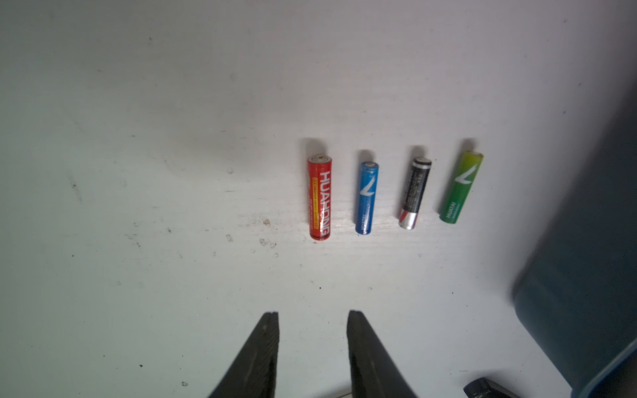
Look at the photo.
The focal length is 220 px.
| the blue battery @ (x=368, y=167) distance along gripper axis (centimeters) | 5.5 |
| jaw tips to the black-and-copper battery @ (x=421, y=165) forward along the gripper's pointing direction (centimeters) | 5.6 |
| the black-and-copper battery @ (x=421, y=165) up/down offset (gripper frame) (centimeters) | up 4.7 |
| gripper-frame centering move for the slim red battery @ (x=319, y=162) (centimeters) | right 0.2 and up 5.0 |
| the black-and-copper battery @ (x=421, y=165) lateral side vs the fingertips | right |
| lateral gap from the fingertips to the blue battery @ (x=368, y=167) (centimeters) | right 2.9 |
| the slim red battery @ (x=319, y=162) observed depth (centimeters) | 11.8 |
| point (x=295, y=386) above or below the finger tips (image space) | below |
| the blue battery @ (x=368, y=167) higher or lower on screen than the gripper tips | higher |
